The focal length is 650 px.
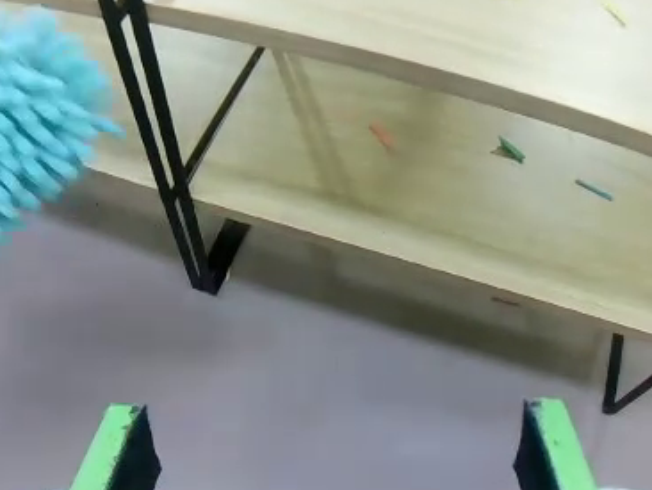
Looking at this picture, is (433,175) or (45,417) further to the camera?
(45,417)

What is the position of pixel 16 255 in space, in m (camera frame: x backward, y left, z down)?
(-0.625, 0.325, 0.011)

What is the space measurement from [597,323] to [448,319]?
188mm

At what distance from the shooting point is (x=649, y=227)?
1.538 ft

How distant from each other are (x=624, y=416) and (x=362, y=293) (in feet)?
0.926

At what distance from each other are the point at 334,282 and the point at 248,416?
15.4cm

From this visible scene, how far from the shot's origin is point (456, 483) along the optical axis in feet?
1.724

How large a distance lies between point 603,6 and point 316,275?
1.240 feet

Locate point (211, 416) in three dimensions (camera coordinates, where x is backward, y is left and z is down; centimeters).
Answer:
(-55.2, 10.2, 15.2)

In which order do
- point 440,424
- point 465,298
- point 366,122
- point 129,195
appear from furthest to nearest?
point 129,195, point 465,298, point 440,424, point 366,122

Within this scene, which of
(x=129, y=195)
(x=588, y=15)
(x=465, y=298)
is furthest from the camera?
(x=129, y=195)

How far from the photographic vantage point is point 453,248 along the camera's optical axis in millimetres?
453

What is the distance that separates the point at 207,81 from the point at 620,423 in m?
0.492

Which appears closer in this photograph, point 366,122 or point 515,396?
point 366,122

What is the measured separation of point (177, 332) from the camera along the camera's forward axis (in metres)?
0.590

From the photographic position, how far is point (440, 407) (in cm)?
56.0

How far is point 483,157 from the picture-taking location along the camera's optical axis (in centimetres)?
49.7

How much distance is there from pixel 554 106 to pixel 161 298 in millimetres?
432

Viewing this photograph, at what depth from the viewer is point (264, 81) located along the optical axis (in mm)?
537

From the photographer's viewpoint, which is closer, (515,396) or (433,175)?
(433,175)

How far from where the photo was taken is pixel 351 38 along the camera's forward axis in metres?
0.301

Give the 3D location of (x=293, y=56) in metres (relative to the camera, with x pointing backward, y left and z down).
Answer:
(-0.553, 0.029, -0.167)

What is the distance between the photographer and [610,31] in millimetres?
317
